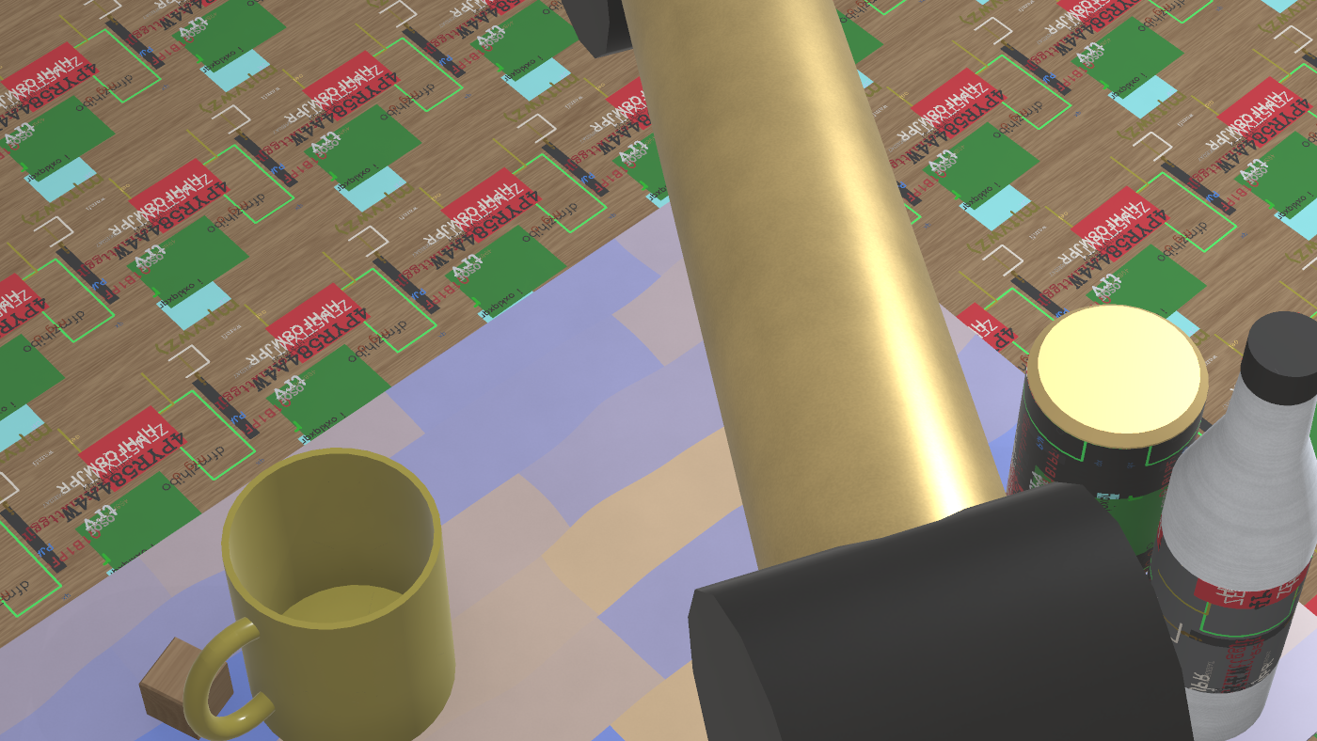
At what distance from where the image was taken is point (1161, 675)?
2.201 ft

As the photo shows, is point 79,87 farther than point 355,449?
Yes

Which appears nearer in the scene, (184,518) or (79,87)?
(184,518)

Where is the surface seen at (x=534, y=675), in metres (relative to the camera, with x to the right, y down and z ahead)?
(-0.052, 0.129, 1.228)

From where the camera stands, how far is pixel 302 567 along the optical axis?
1229 millimetres

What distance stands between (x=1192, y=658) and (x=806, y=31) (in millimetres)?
385

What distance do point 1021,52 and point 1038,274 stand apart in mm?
250

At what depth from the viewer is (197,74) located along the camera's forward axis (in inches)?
99.36

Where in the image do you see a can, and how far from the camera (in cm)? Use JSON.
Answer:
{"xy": [1110, 412], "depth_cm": 117.5}

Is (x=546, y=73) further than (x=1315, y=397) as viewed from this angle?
Yes

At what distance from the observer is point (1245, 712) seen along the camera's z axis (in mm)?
1195

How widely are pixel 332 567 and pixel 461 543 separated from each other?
6.1 centimetres

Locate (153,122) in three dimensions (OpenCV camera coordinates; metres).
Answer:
(-0.431, -0.212, 2.490)

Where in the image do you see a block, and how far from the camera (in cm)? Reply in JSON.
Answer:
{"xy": [171, 684], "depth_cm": 119.5}

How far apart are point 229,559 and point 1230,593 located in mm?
389

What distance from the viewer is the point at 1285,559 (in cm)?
110.4

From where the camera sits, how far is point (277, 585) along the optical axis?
1.23 meters

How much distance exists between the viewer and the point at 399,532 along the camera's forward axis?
1.21m

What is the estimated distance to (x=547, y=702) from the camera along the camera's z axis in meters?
1.22
